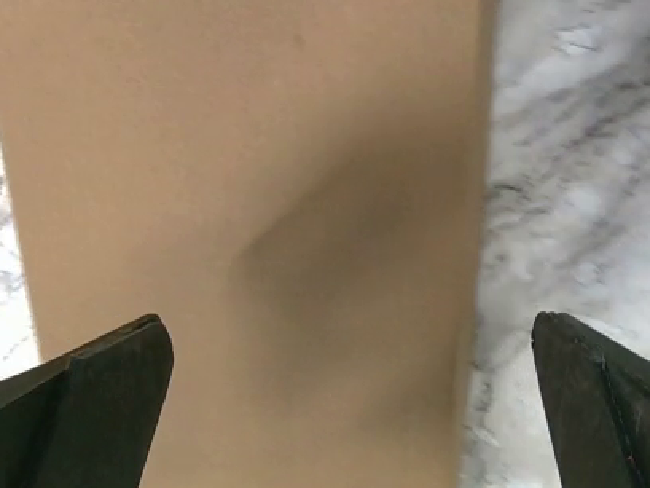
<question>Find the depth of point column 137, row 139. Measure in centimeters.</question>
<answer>The distance between the lens and point column 137, row 139 is 16.9 centimeters.</answer>
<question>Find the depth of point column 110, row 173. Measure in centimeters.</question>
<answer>The distance between the lens and point column 110, row 173 is 17.5 centimeters.</answer>
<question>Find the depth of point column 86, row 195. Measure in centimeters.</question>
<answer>The distance between the lens and point column 86, row 195 is 17.9 centimeters.</answer>
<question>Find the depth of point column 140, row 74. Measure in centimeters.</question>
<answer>The distance between the lens and point column 140, row 74 is 16.3 centimeters.</answer>
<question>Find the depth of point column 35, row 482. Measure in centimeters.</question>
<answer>The distance between the lens and point column 35, row 482 is 9.4 centimeters.</answer>
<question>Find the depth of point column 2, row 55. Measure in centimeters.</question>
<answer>The distance between the lens and point column 2, row 55 is 17.2 centimeters.</answer>
